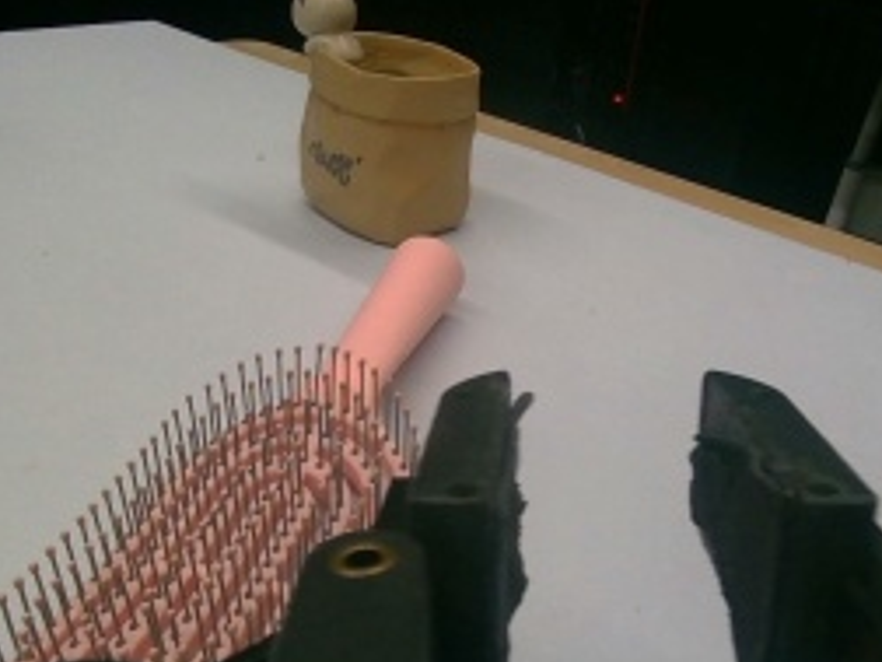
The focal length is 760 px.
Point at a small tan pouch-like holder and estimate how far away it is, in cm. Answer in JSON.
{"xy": [397, 99], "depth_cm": 31.4}
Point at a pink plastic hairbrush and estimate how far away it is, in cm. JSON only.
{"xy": [313, 457], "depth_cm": 20.2}
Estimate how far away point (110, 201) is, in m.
0.355
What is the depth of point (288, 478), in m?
0.199
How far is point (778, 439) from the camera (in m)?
0.084
